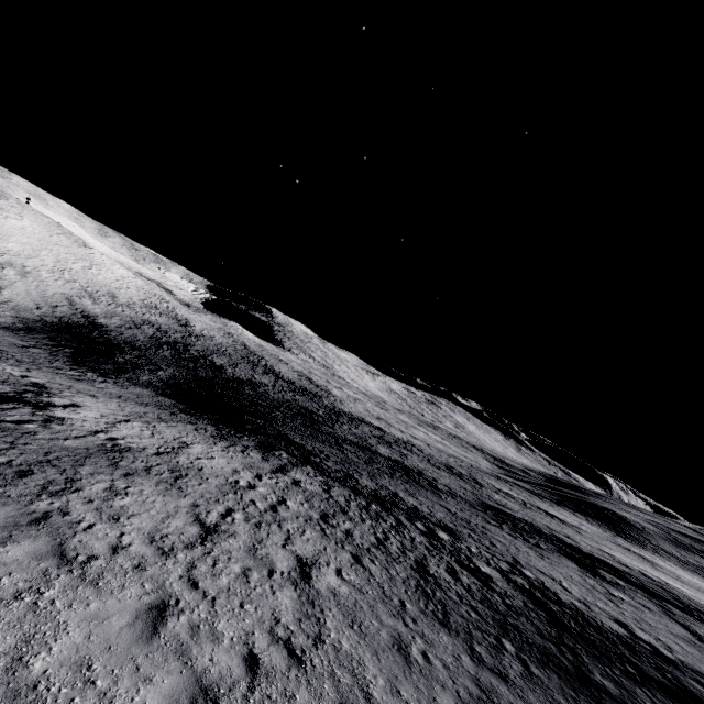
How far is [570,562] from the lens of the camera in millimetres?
23531

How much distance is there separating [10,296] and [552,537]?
85.1 metres

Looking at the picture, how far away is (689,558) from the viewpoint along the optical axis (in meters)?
57.4

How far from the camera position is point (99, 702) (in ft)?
15.8

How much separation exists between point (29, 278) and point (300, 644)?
290 feet

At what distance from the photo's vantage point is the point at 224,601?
7.92 metres

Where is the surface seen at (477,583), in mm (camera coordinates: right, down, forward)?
(5353, 9841, 14961)

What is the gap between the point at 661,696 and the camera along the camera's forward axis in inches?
430

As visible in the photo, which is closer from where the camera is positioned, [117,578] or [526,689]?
[117,578]

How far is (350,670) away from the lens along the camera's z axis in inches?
291

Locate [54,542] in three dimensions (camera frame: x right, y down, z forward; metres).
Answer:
(-6.36, 4.08, 7.52)

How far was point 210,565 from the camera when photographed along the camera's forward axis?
9.01 m

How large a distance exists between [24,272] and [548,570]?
9405 cm

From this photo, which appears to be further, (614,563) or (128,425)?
(614,563)

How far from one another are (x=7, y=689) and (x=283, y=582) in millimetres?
6051

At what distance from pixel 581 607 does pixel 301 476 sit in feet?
50.3

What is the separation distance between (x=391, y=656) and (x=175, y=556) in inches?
227

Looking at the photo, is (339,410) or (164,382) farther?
(339,410)

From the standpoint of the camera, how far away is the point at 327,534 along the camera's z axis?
14.3 meters

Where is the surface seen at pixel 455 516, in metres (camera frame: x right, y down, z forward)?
(7.75, 12.26, 26.25)

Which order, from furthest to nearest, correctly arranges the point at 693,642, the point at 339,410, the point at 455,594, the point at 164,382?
the point at 339,410
the point at 164,382
the point at 693,642
the point at 455,594

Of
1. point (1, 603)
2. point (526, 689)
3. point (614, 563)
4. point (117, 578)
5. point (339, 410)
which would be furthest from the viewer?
point (339, 410)

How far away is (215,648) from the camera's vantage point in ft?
21.4
